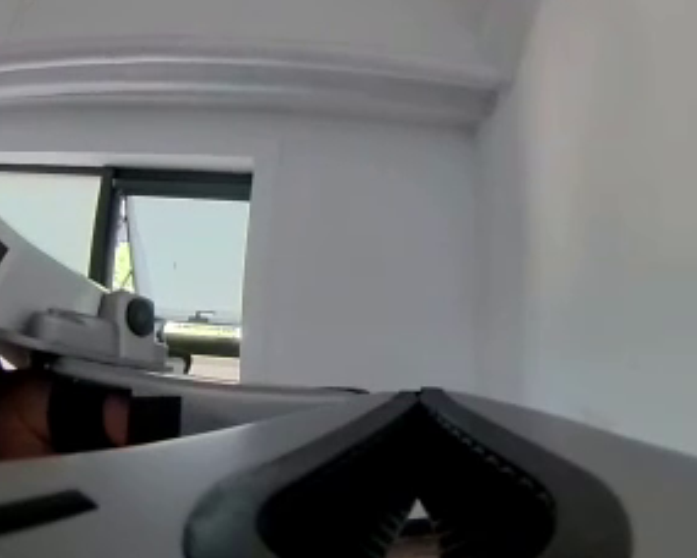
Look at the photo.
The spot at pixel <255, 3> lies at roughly 158.3 cm from the camera.
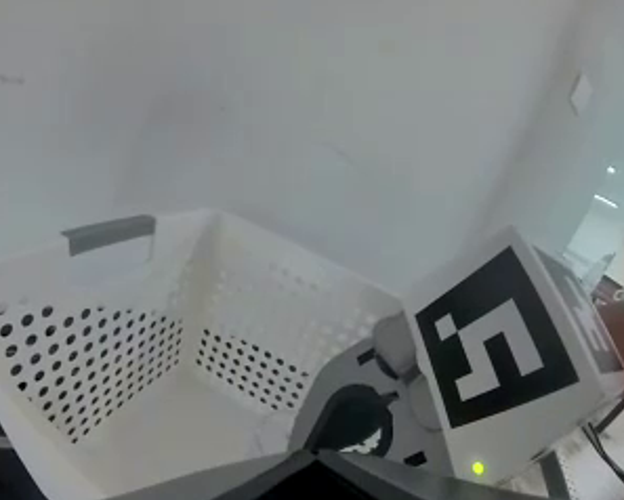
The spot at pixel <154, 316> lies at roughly 28.9 cm from the camera.
